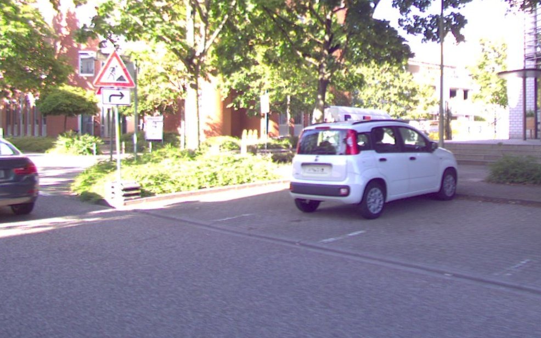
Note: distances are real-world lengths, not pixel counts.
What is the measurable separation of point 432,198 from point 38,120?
45642mm

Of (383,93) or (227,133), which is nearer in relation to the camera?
(227,133)

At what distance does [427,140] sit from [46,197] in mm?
6292

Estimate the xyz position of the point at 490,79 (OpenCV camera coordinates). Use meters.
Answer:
(16.45, -6.45, 38.91)

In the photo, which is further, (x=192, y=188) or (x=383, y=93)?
(x=383, y=93)

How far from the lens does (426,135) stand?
9589 millimetres

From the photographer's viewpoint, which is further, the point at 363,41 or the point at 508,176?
the point at 363,41

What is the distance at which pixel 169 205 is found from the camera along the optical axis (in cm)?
1102

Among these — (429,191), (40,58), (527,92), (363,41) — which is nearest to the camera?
(429,191)

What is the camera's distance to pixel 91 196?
12.1m

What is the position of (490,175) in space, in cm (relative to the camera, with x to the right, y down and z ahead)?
(574, 18, 1373)

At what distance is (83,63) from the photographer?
5158 centimetres

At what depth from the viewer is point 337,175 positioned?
8.38 m

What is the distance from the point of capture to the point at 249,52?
21152 mm

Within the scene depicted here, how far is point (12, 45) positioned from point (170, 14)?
1212 centimetres

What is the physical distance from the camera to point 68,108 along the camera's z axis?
40.8 m

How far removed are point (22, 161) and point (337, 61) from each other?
9.42 metres

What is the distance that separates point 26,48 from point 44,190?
22422 millimetres

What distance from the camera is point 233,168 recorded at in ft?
45.0

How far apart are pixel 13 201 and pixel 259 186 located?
5668 mm

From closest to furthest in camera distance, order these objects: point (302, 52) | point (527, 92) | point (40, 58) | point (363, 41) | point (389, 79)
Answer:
point (363, 41)
point (302, 52)
point (527, 92)
point (40, 58)
point (389, 79)

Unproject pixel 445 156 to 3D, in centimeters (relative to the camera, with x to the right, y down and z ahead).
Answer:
(327, -21, 987)

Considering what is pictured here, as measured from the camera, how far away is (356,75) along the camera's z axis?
782 inches
